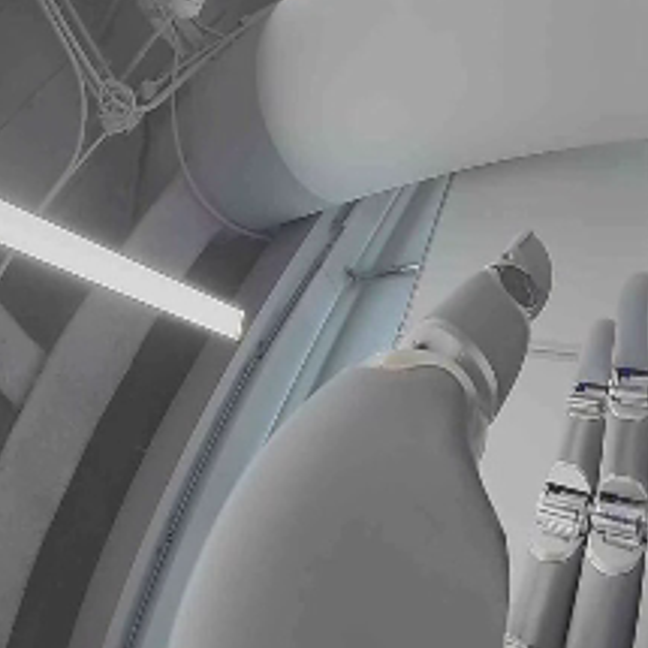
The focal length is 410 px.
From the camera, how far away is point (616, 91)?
92.0cm

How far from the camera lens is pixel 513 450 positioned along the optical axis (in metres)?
1.003

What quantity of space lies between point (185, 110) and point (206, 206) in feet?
1.365

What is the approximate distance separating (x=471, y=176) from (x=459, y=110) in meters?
0.575

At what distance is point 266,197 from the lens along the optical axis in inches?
81.18

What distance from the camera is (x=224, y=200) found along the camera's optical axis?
2175mm

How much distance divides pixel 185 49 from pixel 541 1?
1649 mm

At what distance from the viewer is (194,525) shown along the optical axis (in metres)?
1.784

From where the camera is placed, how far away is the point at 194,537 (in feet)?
5.796

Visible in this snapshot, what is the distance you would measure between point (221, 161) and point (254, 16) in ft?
1.802

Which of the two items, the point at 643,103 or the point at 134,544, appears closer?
the point at 643,103

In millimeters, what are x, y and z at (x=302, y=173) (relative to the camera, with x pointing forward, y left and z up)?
(1853, 112, 531)

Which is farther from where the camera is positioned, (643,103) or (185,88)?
(185,88)

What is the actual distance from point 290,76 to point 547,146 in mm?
959

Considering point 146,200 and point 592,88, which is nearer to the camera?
point 592,88

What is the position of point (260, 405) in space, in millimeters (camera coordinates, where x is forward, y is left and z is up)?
(2144, 332, -322)

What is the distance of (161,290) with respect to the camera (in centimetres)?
151.8

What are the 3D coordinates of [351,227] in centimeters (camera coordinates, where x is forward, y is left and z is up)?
(273.4, -16.2, 50.6)

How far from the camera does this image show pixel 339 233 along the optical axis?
270.5cm

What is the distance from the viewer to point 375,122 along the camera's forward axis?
1484 millimetres

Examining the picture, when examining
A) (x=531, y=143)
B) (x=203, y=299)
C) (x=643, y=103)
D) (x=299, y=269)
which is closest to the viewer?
(x=643, y=103)

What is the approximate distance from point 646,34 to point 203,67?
1811mm

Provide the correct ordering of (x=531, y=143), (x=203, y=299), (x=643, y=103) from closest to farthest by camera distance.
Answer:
(x=643, y=103) → (x=531, y=143) → (x=203, y=299)
